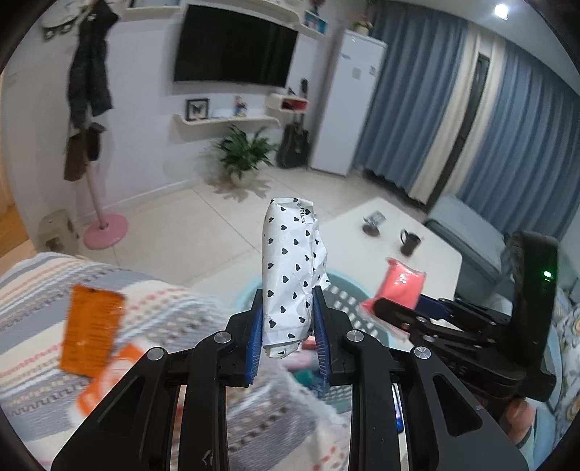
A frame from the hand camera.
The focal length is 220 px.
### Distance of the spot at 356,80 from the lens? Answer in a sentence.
The range from the camera to the spot at 356,80 is 175.9 centimeters.

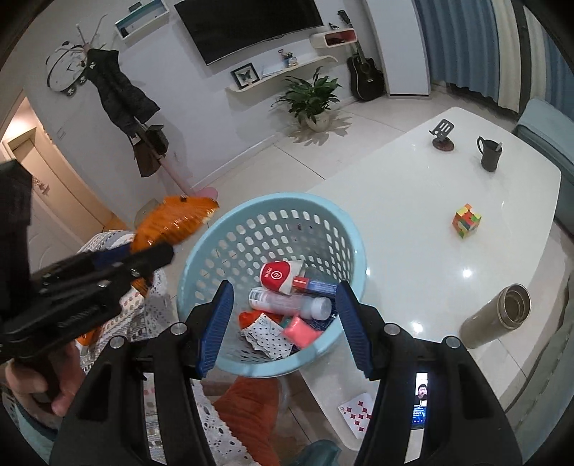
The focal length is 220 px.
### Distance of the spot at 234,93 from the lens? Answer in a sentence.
The range from the camera to the spot at 234,93 is 144.0 centimeters.

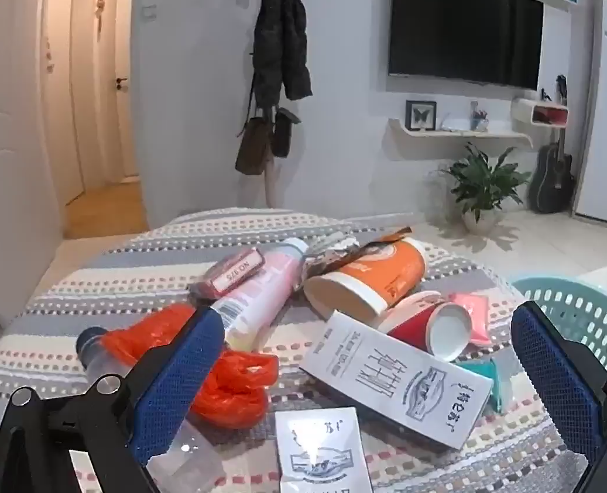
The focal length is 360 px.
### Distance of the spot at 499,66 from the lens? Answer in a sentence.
The range from the camera to the spot at 499,66 is 169.9 centimeters.

